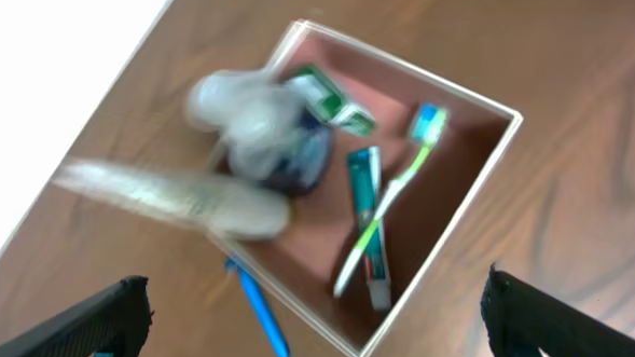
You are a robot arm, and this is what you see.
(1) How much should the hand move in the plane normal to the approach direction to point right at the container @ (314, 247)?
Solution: Go 5 mm right and 150 mm down.
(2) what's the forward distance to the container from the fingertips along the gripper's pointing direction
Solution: Roughly 205 mm.
